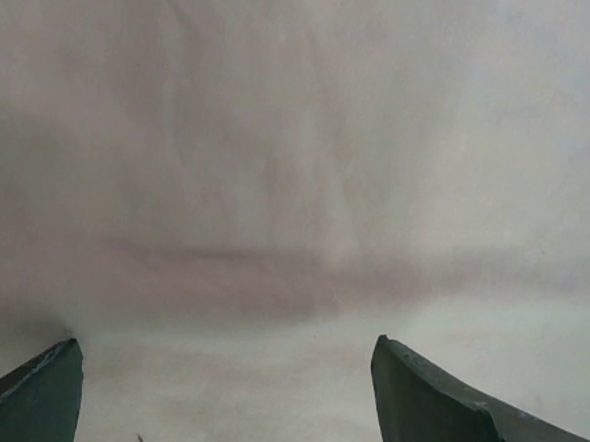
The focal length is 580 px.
How deep is the cloth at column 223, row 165 relative to the fingertips, in the gripper's pointing direction? In mm, please. Number only.
38
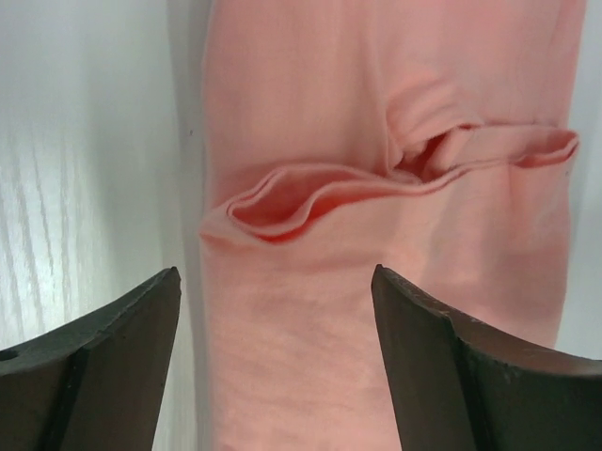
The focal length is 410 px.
How deep is the salmon-pink soft cloth t-shirt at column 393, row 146 relative to the fingertips, in the gripper's pointing direction? In mm, please. Number only.
69
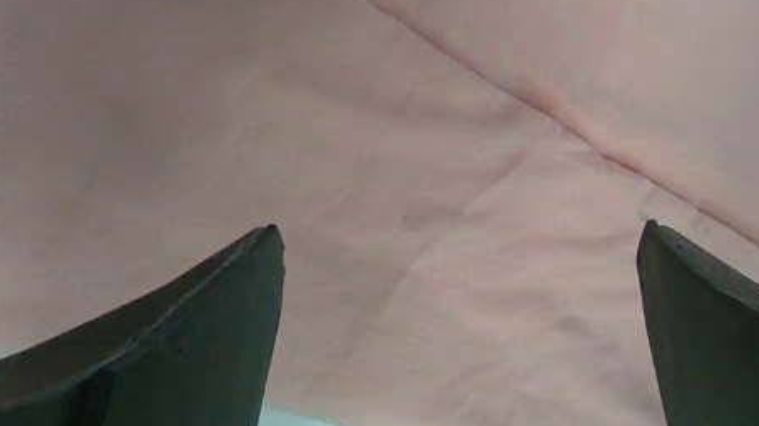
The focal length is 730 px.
How deep is the pink cloth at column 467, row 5 relative to the fingertips, in the gripper's pointing direction? In mm, please. Number only.
79
